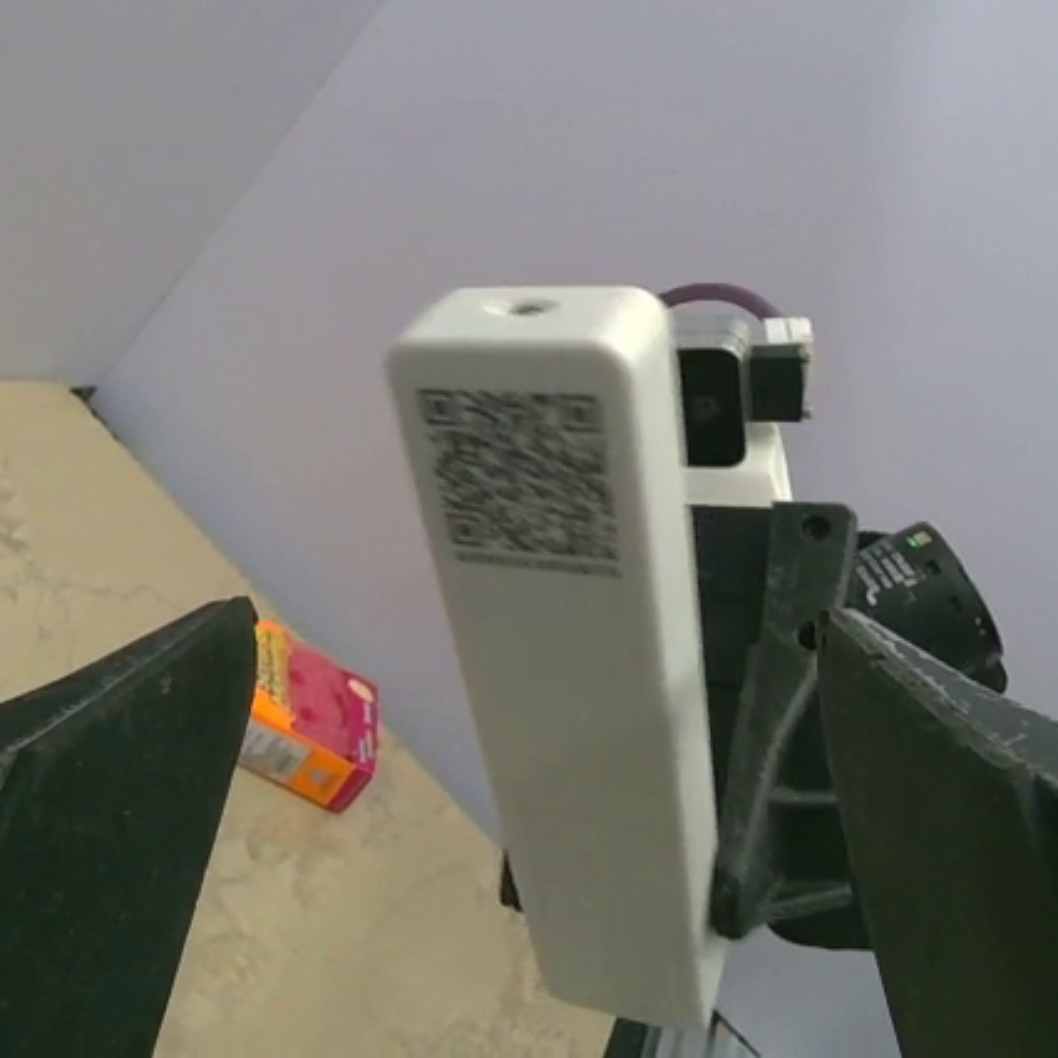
the QR code seen at x=522, y=455 width estimate	25 mm
depth reading for the QR code seen at x=522, y=455	130 mm
